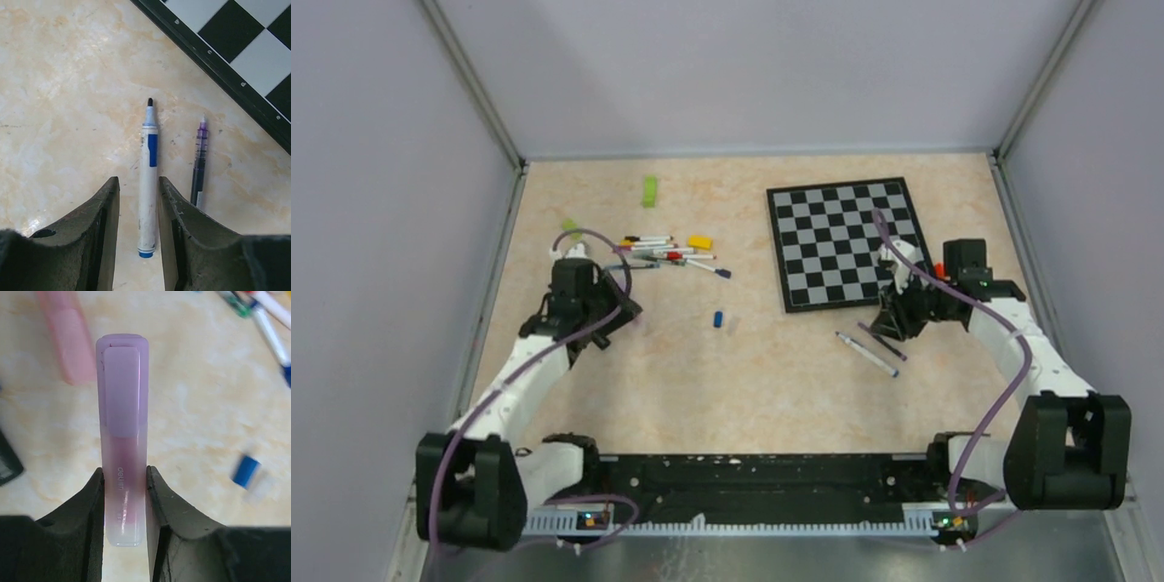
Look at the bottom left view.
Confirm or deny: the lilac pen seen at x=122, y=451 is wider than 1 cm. yes
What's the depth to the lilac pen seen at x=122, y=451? 12.9 cm
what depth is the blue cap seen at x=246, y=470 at 26.9 cm
